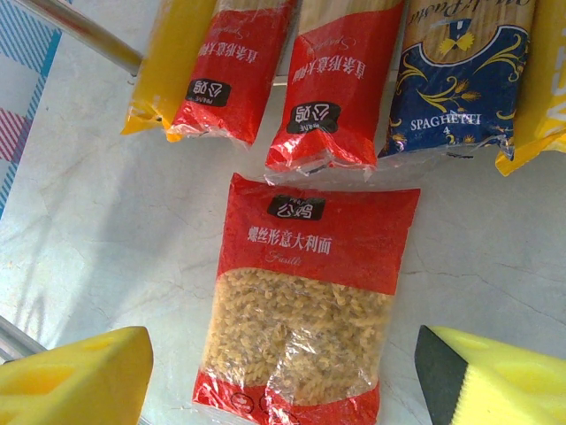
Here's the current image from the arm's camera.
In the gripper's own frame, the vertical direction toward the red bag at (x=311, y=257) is down.
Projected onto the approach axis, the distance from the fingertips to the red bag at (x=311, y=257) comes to 167 millimeters.
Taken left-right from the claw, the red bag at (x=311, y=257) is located 24 millimeters right.
